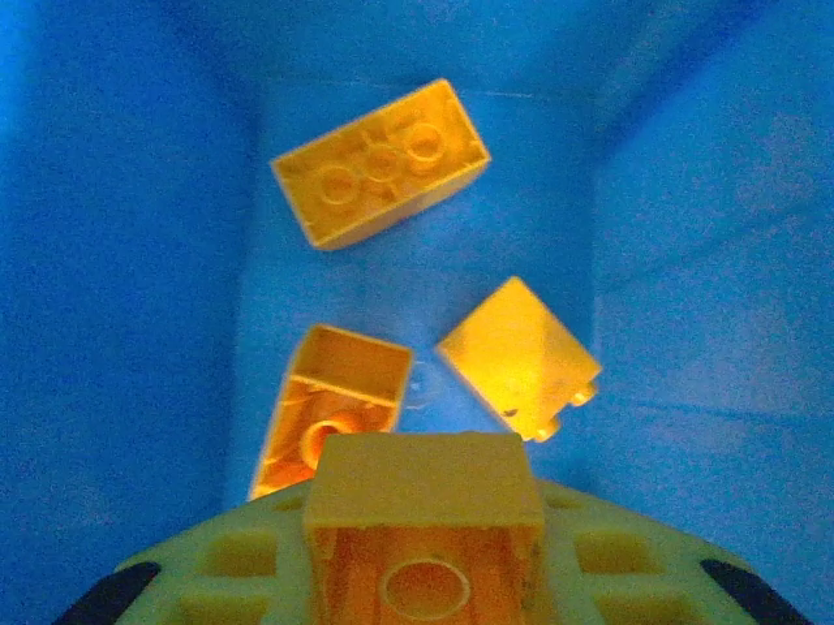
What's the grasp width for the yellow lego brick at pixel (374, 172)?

35 mm

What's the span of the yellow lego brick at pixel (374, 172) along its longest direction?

63 mm

